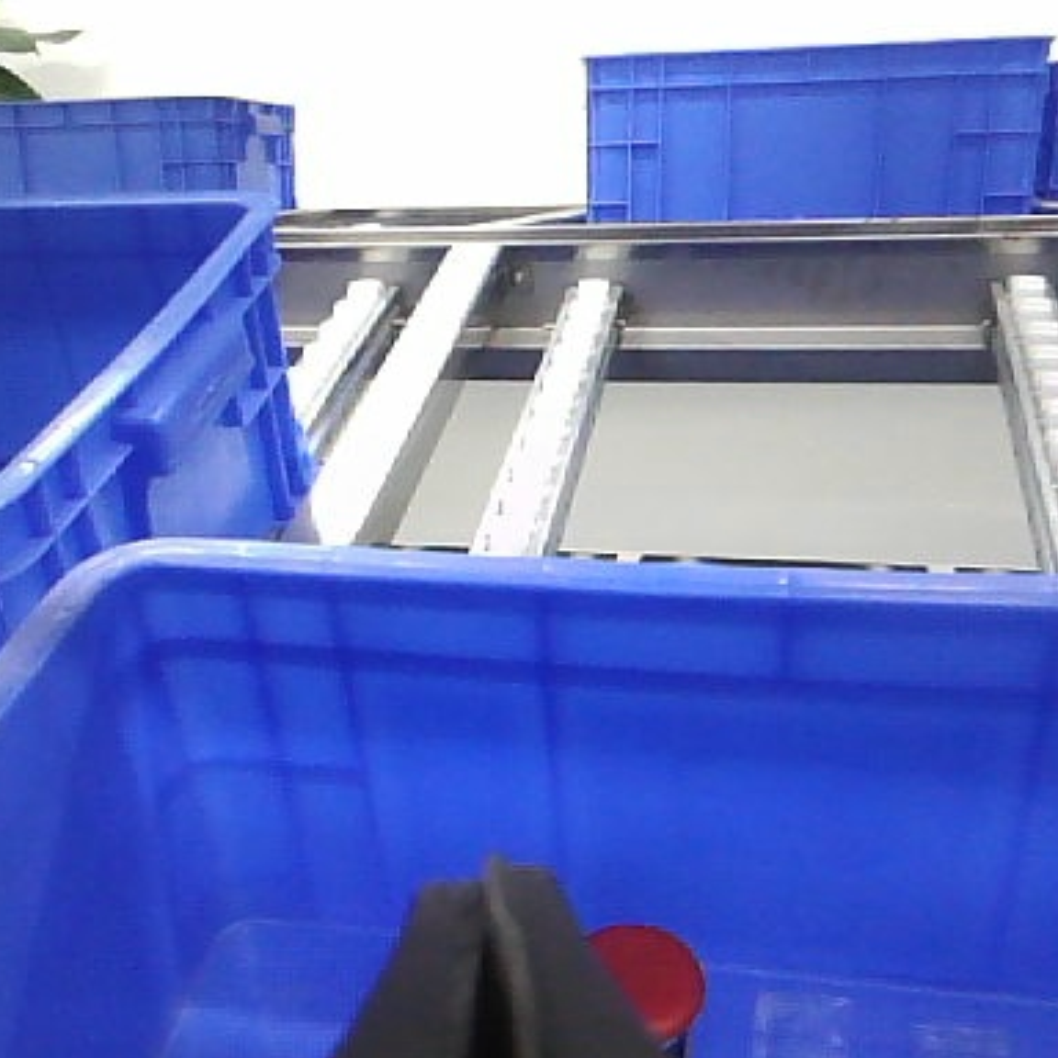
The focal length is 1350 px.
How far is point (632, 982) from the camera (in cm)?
37.6
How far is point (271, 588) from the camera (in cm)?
41.2
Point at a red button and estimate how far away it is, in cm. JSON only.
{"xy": [654, 968], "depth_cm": 37.8}
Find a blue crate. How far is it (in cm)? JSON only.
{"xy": [117, 144], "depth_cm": 183.1}
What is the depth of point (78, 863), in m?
0.40
